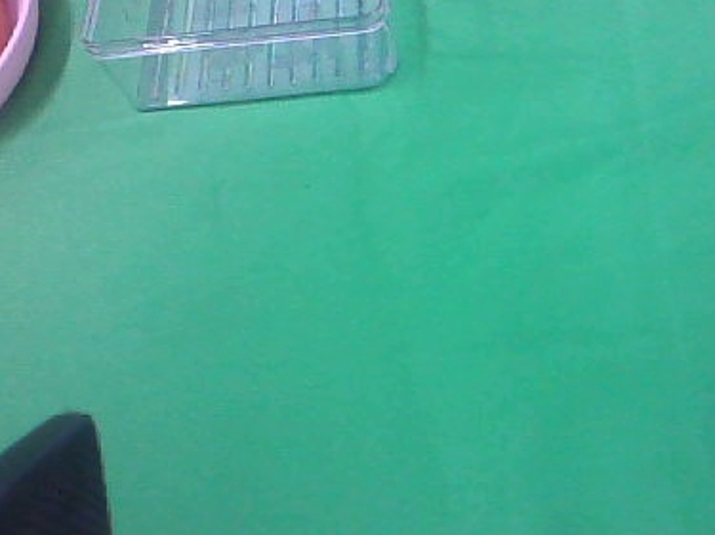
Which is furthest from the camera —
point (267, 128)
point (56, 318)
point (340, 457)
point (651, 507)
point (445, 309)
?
point (267, 128)

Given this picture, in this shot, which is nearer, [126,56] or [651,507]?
[651,507]

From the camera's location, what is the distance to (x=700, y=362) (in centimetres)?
34.4

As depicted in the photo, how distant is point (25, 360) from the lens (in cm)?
38.8

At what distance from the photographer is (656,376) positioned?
34.5 cm

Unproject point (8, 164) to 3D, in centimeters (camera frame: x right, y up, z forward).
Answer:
(-15.8, 4.7, 44.3)

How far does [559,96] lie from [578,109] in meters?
0.011

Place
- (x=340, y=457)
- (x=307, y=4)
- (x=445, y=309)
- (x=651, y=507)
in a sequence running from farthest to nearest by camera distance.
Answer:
1. (x=307, y=4)
2. (x=445, y=309)
3. (x=340, y=457)
4. (x=651, y=507)

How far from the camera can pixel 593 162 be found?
1.301ft

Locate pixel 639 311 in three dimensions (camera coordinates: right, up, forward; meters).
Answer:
(0.107, -0.017, 0.358)

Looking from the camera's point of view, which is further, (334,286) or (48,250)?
(48,250)

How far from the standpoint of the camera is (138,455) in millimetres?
361

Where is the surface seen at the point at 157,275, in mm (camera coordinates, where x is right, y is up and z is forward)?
(-82, -3, 400)

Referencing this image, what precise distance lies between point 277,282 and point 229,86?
0.355 ft

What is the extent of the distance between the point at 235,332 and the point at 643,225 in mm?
168

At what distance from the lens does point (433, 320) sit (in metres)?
0.370

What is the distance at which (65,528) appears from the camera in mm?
111

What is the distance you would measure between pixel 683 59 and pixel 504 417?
0.190 m

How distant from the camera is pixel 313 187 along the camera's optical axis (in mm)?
411

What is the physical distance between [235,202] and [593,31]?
184mm

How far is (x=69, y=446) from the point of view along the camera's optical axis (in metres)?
0.111

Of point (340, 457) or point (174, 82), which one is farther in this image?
point (174, 82)

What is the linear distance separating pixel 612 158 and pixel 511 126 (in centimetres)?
4.6
